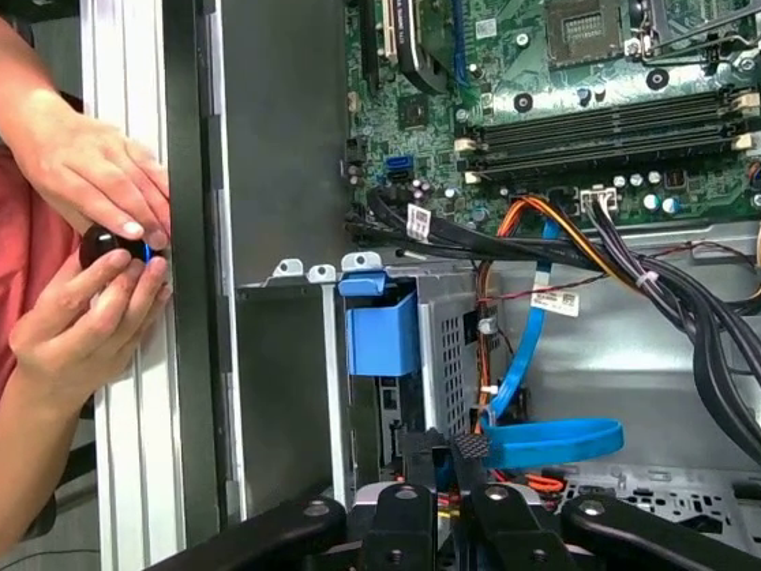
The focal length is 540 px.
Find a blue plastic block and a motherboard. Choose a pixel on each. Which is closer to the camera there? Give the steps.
Blue plastic block: pixel (381, 333), depth ~ 20.9 cm
Motherboard: pixel (569, 60), depth ~ 31.9 cm
Comparison: 20.9 < 31.9
Closer to the camera: blue plastic block
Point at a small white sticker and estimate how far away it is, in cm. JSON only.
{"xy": [484, 29], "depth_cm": 34.1}
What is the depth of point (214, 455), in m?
0.219
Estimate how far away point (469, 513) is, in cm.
11.3
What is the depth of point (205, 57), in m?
0.230
